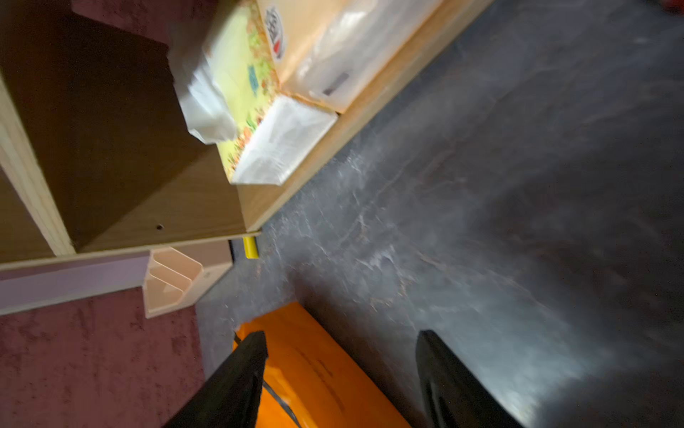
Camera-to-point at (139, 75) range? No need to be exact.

Approximately 28 cm.

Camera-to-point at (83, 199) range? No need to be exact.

Approximately 21 cm.

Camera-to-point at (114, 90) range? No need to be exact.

Approximately 26 cm.

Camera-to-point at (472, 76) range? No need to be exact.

Approximately 12 cm.

